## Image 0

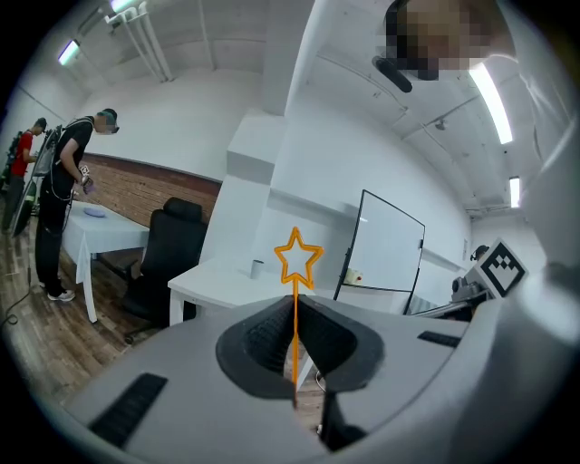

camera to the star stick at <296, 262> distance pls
1.35 m

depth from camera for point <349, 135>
1.37 m

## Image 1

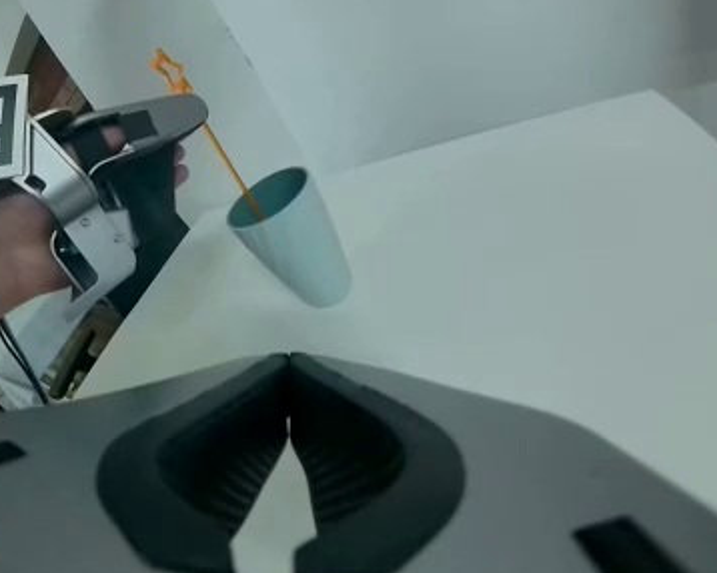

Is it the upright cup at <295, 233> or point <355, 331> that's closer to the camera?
The upright cup at <295, 233>

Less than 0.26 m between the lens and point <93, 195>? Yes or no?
Yes

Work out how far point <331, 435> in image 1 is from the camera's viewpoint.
0.09 m

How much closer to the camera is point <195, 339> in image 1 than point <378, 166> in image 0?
1.11 m

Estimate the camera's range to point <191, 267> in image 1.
0.44 m

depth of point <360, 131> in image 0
1.41 m

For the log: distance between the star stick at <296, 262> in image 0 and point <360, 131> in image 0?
1.79 m

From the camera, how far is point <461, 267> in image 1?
0.27 m

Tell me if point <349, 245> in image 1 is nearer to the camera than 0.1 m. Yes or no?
No

